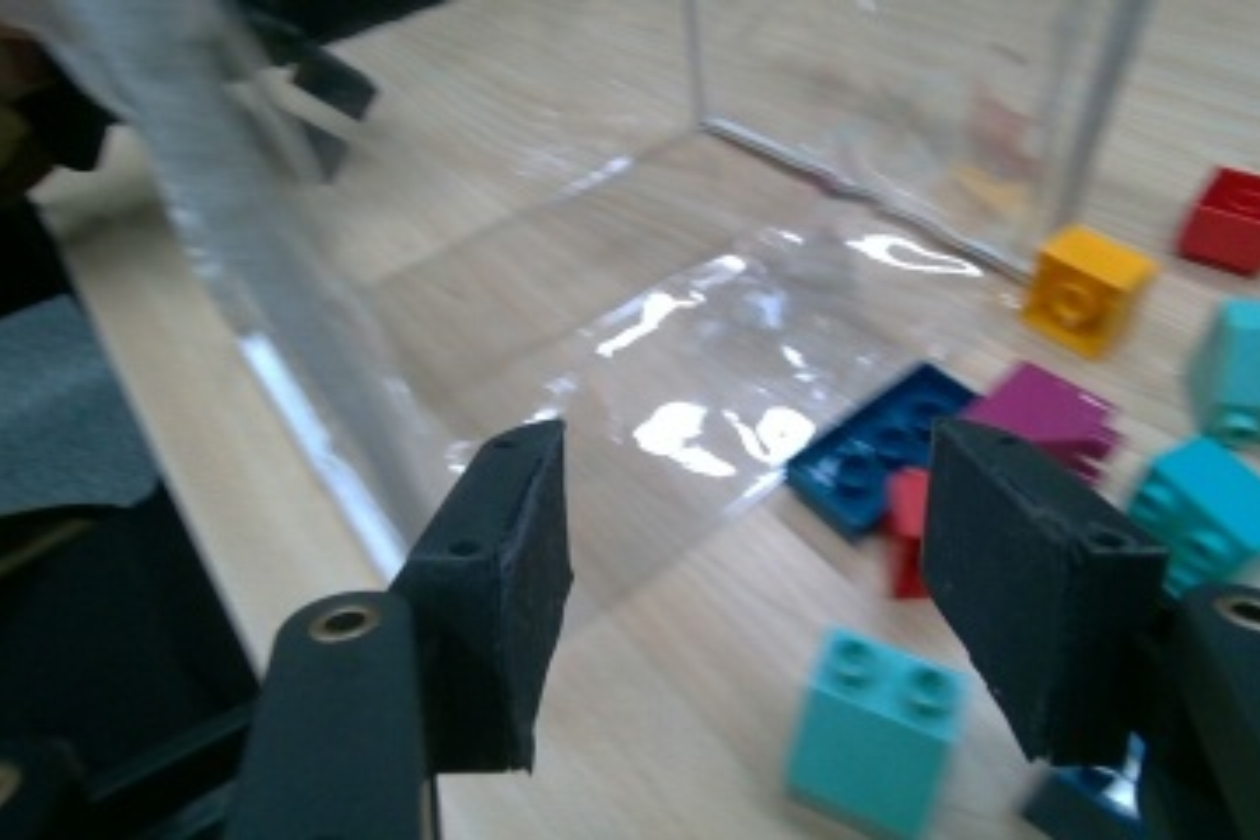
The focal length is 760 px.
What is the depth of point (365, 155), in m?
0.41
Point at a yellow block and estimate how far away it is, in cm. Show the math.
Position in the image: (1093, 274)
Edges: (1057, 337), (1109, 238)
Apparent size = sqrt((1109 - 1057)^2 + (337 - 238)^2) = 112 px
Real size: about 3.6 cm
Depth = focal length * real size / apparent size = 760 * 3.6 / 112 = 24.4 cm
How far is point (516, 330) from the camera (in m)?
0.30
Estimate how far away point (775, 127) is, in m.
0.39
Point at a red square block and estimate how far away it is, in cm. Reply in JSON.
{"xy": [1247, 208], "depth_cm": 28.1}
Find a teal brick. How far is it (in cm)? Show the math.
Position in the image: (1209, 509)
Edges: (1183, 444), (1246, 565)
Apparent size = sqrt((1246 - 1183)^2 + (565 - 444)^2) = 136 px
Real size: about 3.2 cm
Depth = focal length * real size / apparent size = 760 * 3.2 / 136 = 17.9 cm
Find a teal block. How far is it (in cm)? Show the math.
Position in the image: (880, 715)
Edges: (804, 713), (946, 762)
Apparent size = sqrt((946 - 804)^2 + (762 - 713)^2) = 150 px
Real size: about 3.0 cm
Depth = focal length * real size / apparent size = 760 * 3.0 / 150 = 15.2 cm
